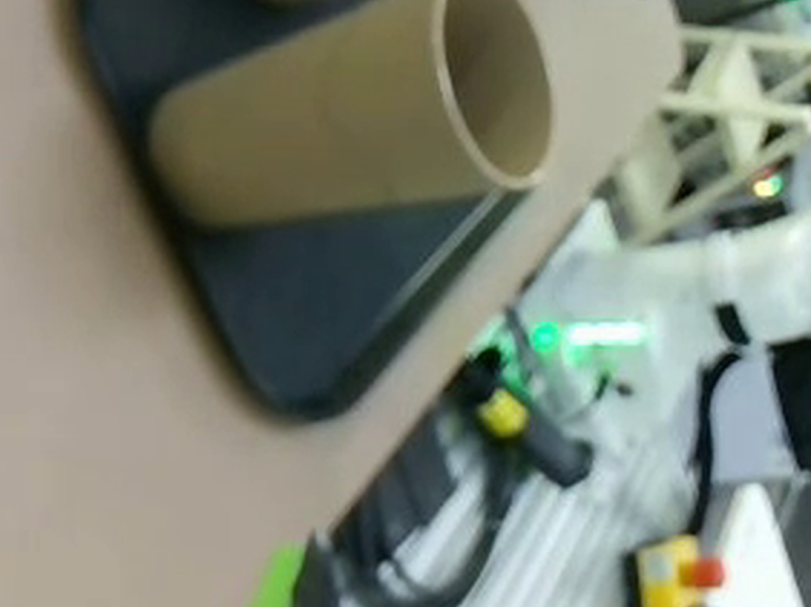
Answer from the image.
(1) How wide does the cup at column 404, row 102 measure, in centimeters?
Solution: Just about 7.2 cm.
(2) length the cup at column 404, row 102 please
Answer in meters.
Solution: Maybe 0.169 m.
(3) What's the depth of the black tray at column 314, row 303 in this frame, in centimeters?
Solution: Estimated at 50.8 cm.
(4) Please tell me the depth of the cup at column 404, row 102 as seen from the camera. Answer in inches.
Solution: The camera is 14.0 in from the cup at column 404, row 102.
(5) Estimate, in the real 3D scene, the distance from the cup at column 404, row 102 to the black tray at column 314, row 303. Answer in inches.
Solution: roughly 7.5 in
